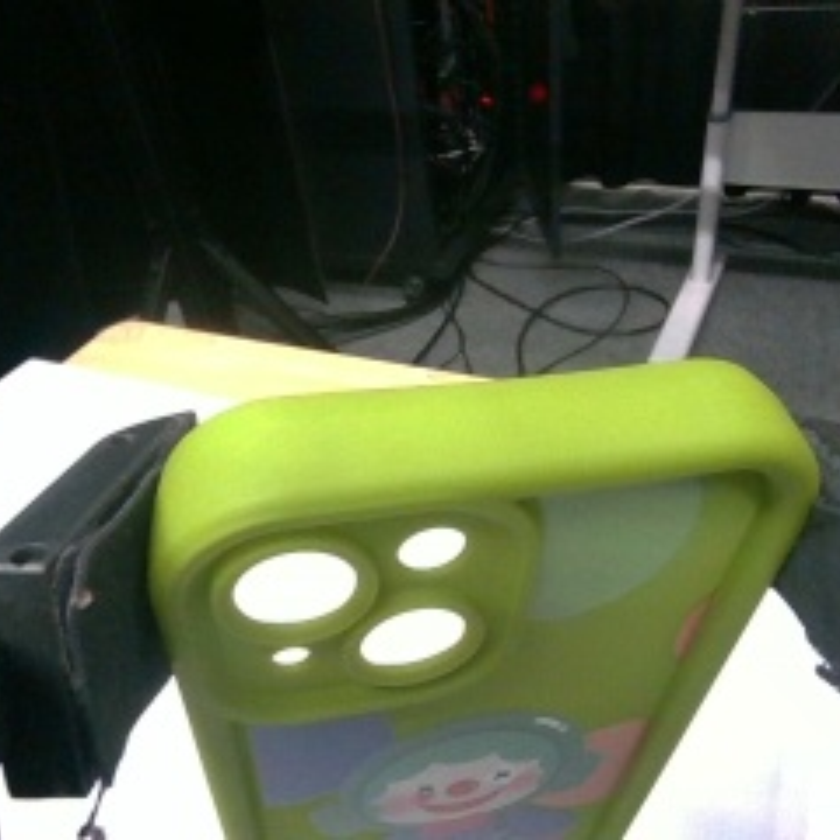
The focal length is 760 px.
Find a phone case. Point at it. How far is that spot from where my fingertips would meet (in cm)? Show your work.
Where the fingertips would meet: pixel (467, 475), depth ~ 11.2 cm
Phone case: pixel (467, 561), depth ~ 8.2 cm
Forward = object depth - fingertip depth = 8.2 - 11.2 = -3.0 cm
Right of the fingertips ~ -0.2 cm
Down from the fingertips ~ 0.7 cm
Straight-line distance = sqrt(forward**2 + right**2 + down**2) = sqrt((-3.0)**2 + (-0.2)**2 + 0.7**2) = 3.1 cm
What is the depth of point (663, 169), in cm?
201.9
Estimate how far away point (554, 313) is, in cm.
171.2
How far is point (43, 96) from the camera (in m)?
1.290
